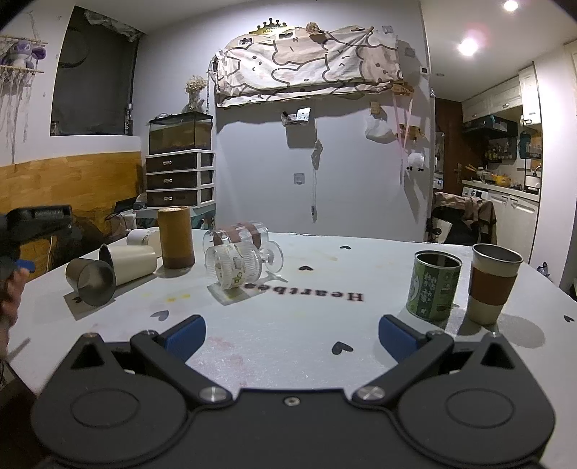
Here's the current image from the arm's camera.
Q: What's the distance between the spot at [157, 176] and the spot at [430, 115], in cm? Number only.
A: 138.6
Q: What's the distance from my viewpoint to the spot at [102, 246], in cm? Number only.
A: 39.9
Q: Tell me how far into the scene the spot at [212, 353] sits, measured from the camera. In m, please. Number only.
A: 0.277
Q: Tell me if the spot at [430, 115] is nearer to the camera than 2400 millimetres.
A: Yep.
